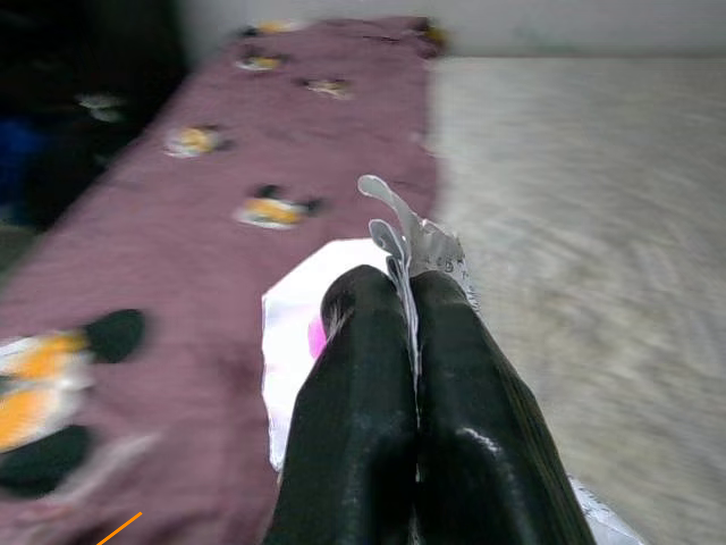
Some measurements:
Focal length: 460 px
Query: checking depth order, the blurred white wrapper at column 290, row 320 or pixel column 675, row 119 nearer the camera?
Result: The blurred white wrapper at column 290, row 320.
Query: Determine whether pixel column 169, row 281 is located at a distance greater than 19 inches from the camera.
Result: Yes.
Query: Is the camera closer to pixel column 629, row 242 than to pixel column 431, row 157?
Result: Yes.
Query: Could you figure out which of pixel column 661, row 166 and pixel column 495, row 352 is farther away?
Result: Pixel column 661, row 166.
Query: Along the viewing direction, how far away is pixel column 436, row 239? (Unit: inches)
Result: 4.6 inches.
